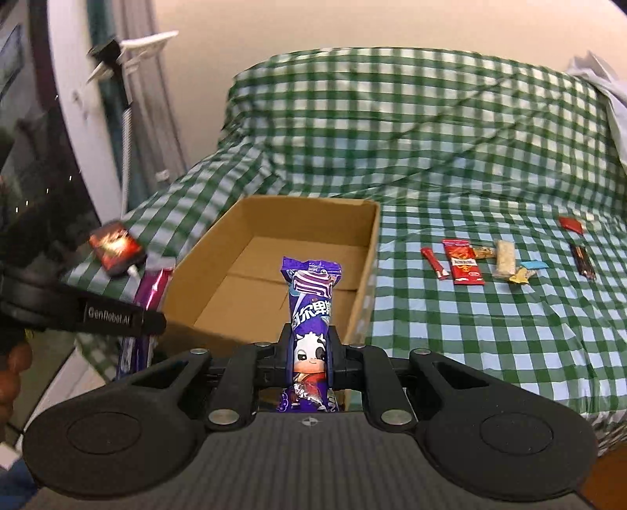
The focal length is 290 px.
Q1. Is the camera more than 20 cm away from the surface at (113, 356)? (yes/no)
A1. Yes.

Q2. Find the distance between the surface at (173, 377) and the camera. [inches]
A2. 3.0 in, roughly.

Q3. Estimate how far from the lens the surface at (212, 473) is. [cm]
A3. 3.9 cm.

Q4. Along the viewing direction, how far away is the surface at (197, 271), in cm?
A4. 46.8 cm from the camera.

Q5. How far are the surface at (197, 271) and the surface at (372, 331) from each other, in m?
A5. About 0.304 m, straight-line.

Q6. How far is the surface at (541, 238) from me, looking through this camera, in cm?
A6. Close to 56.9 cm.

